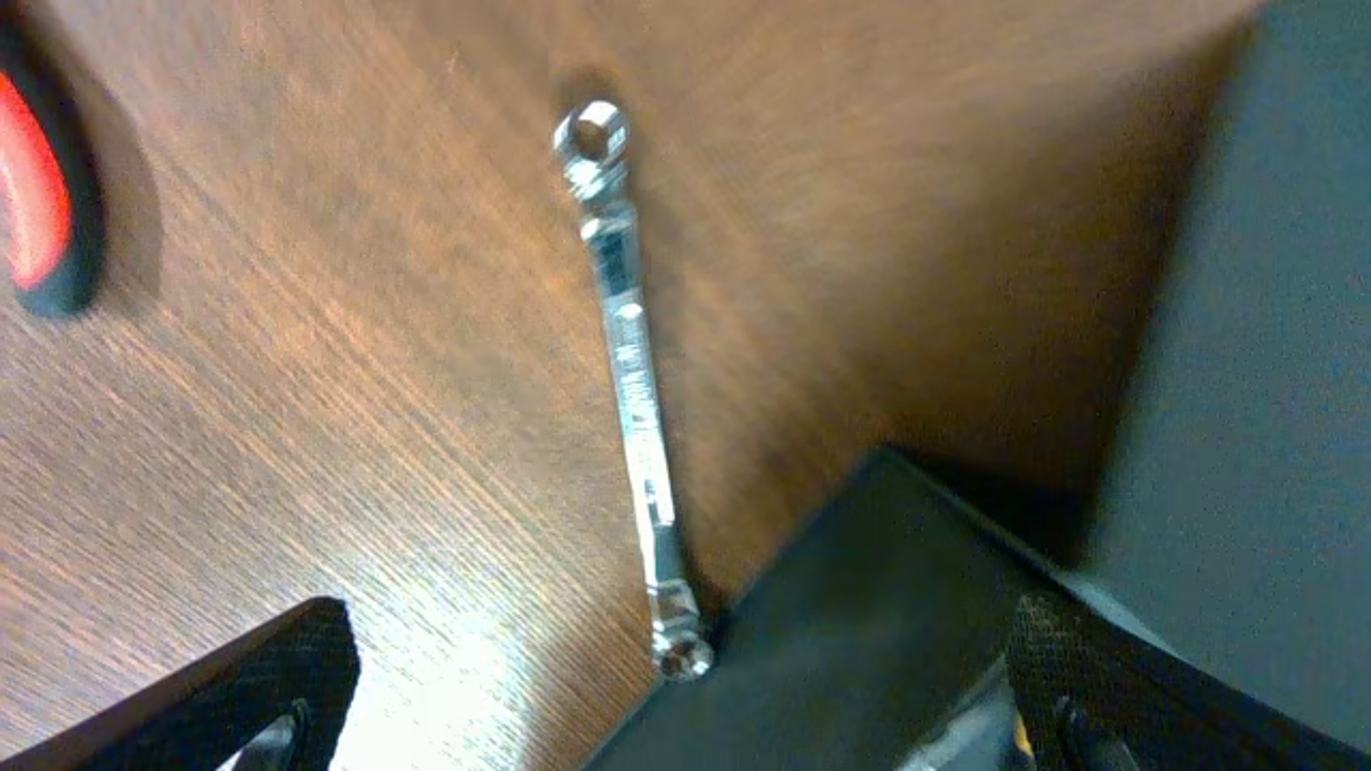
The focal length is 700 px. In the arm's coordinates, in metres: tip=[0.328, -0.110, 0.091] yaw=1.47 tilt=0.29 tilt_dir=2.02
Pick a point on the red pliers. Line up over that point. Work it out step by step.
Red pliers: pixel (50, 183)
Going straight down, the gripper lands at: (592, 396)
Error right in the image ~ -0.109 m
Error up in the image ~ 0.056 m
Image right, in the arm's axes = (cos(yaw), sin(yaw)) = (cos(1.47), sin(1.47)) = (0.101, 0.995)
Image up, in the arm's axes = (-sin(yaw), cos(yaw)) = (-0.995, 0.101)
Move = error right * image right + error up * image up = -0.109 * (0.101, 0.995) + 0.056 * (-0.995, 0.101) = (-0.067, -0.103) m
Goal = tip + move = (0.328, -0.110) + (-0.067, -0.103) = (0.261, -0.213) m
Length of the move = sqrt((-0.067)**2 + (-0.103)**2) = 0.123 m
Lined up before moving (within 0.02 m)? 0.123 >= 0.02, so no
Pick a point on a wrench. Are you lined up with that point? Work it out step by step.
Wrench: pixel (592, 168)
Going straight down, the gripper lands at: (592, 396)
Error right in the image ~ 0.002 m
Error up in the image ~ 0.060 m
Image right, in the arm's axes = (cos(yaw), sin(yaw)) = (cos(1.47), sin(1.47)) = (0.101, 0.995)
Image up, in the arm's axes = (-sin(yaw), cos(yaw)) = (-0.995, 0.101)
Move = error right * image right + error up * image up = 0.002 * (0.101, 0.995) + 0.060 * (-0.995, 0.101) = (-0.059, 0.008) m
Goal = tip + move = (0.328, -0.110) + (-0.059, 0.008) = (0.269, -0.102) m
Length of the move = sqrt((-0.059)**2 + 0.008**2) = 0.060 m
Lined up (within 0.02 m)? 0.060 >= 0.02, so no
